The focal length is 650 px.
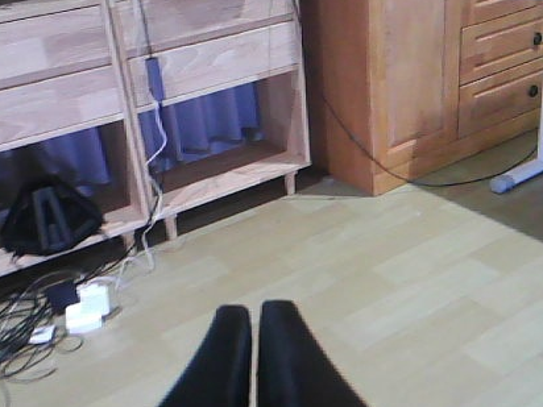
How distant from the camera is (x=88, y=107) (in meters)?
1.708

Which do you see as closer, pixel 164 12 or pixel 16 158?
pixel 164 12

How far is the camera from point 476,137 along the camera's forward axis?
235.4 centimetres

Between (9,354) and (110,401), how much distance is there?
13.26 inches

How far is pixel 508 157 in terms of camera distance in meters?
2.335

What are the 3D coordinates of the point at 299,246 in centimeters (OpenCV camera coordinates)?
(8.3, 12.9, 193.1)

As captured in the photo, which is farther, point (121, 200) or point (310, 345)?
point (121, 200)

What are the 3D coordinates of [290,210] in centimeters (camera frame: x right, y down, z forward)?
(6.2, 2.2, 213.8)

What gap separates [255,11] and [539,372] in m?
1.188

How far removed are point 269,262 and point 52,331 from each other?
609mm

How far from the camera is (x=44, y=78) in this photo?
1.620m

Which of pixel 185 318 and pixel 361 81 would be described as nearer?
pixel 185 318

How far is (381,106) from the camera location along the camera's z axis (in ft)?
6.696

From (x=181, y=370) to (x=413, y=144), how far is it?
3.667 feet

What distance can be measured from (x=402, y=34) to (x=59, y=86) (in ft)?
3.335

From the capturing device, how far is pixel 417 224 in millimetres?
1986

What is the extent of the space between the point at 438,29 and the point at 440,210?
0.569m

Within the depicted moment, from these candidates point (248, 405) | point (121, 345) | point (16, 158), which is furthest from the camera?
point (16, 158)

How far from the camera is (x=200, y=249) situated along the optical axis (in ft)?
6.451

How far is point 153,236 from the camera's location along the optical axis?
6.791ft

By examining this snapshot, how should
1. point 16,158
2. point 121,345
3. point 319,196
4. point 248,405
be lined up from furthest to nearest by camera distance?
point 319,196 → point 16,158 → point 121,345 → point 248,405

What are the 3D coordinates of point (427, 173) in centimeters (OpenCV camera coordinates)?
(53.7, -10.5, 226.7)

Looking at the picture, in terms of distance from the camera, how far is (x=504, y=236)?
1.879 metres
